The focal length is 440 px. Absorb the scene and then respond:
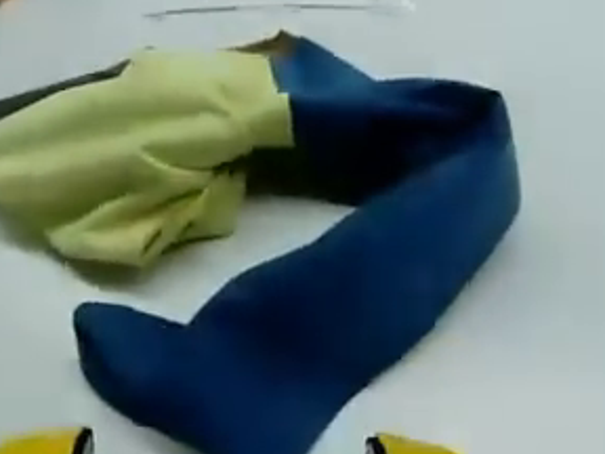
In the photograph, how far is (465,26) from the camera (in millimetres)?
310

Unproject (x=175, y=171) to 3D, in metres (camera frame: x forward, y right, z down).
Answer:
(0.176, -0.052, -0.023)

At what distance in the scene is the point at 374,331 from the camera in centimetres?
14.7

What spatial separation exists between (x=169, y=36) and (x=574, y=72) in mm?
343

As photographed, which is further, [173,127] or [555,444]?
[173,127]

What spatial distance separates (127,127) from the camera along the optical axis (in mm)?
184

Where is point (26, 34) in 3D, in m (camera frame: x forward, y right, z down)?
(0.524, -0.398, -0.294)

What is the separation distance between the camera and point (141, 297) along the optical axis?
0.182 meters

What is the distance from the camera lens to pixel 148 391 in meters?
0.136

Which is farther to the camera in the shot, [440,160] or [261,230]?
[261,230]

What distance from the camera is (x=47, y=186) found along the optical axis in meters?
0.188

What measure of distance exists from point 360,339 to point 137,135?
0.399 ft

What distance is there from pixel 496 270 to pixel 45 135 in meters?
0.227

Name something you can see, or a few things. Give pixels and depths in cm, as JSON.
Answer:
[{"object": "thin pale strip", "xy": [274, 7], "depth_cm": 38.3}, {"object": "blue sleeve", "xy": [347, 255], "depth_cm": 14.6}]

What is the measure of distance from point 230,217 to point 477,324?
11.4 cm

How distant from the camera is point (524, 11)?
1.067 ft

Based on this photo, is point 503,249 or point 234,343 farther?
point 503,249

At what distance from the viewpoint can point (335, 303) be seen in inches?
5.65
